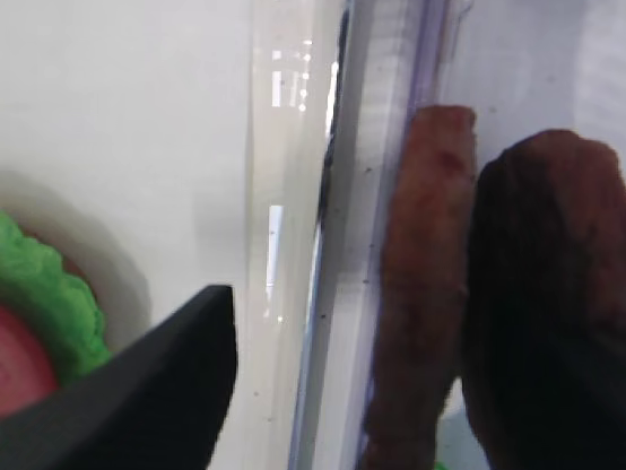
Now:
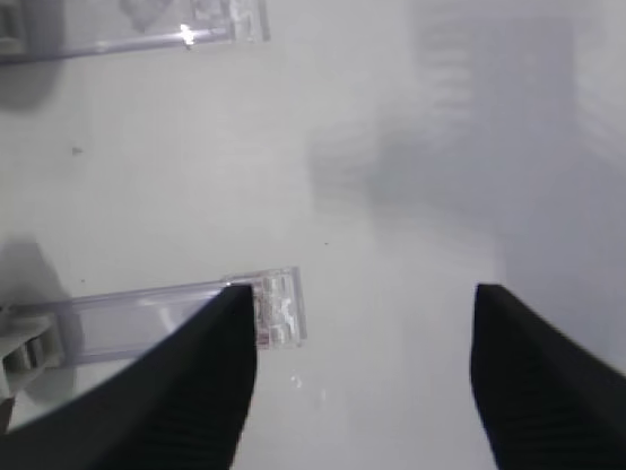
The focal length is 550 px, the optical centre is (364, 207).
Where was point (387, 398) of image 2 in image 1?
out of view
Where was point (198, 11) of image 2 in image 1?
out of view
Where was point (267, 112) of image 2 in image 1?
out of view
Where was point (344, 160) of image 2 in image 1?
out of view
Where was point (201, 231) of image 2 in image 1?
out of view
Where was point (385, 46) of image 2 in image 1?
out of view
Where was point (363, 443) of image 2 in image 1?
out of view
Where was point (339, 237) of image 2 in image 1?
out of view
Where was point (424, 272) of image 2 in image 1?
out of view
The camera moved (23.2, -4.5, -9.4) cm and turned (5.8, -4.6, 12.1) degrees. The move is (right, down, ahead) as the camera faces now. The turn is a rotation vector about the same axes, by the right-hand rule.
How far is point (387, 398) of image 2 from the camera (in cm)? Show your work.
Same point in image 1: out of view, so can't triangulate
Estimated depth ≈ 29.0 cm
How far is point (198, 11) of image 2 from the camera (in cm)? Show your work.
Same point in image 1: out of view, so can't triangulate
Estimated depth ≈ 25.1 cm
